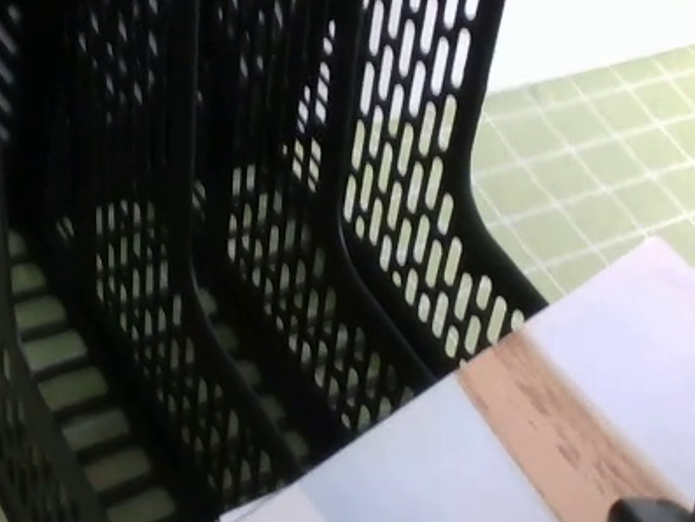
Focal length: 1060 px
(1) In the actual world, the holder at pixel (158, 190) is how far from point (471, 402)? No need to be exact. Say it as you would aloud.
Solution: Eighteen centimetres
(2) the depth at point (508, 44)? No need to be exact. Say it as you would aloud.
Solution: Seventy-seven centimetres
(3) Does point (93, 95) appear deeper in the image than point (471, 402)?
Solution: Yes
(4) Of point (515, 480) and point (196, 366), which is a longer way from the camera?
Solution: Point (196, 366)
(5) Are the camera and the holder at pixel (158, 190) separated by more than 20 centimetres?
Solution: Yes
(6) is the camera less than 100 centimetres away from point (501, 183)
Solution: Yes
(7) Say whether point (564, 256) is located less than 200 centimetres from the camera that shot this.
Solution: Yes
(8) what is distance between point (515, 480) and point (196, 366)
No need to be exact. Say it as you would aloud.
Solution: Eighteen centimetres
